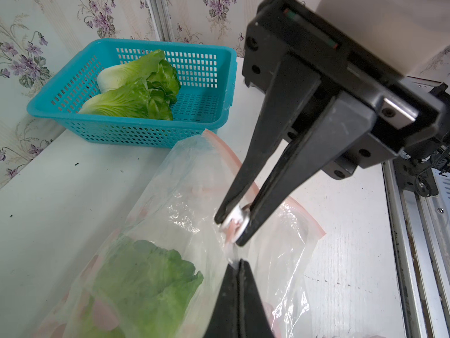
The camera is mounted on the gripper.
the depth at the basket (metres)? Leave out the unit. 0.504
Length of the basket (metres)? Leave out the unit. 0.362
